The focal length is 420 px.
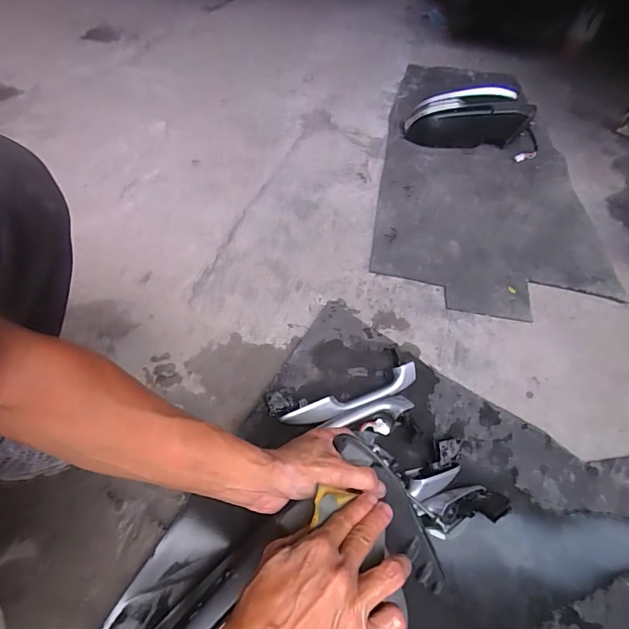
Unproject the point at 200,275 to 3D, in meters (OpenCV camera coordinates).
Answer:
(-0.210, -0.073, 0.781)

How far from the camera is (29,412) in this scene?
30.5 centimetres

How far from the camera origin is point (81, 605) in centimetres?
44.6

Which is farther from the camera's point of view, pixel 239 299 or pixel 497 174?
pixel 497 174

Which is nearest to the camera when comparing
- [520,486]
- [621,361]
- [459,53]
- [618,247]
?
[520,486]

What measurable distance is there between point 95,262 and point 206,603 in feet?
2.150

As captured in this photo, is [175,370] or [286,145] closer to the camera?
[175,370]

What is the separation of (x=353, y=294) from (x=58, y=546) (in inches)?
21.73

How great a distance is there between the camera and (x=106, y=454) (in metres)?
0.326

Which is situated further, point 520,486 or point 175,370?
point 175,370

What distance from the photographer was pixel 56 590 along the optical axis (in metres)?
0.456

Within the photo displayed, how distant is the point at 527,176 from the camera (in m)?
1.085

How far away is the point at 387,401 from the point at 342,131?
2.982ft

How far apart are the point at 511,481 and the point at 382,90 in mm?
1383

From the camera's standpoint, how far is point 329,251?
32.74 inches

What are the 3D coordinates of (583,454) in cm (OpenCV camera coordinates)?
(38.8, 20.2, 60.9)

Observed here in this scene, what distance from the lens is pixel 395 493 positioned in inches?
16.38

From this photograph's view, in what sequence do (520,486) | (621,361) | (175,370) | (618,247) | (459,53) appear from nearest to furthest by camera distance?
(520,486) → (175,370) → (621,361) → (618,247) → (459,53)

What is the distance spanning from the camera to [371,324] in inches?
28.39

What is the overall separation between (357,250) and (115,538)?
0.609 m

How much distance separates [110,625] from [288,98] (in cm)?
141.5

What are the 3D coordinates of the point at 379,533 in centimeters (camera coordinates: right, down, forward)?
(5.4, 18.0, 34.7)

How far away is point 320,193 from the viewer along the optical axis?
3.265 feet
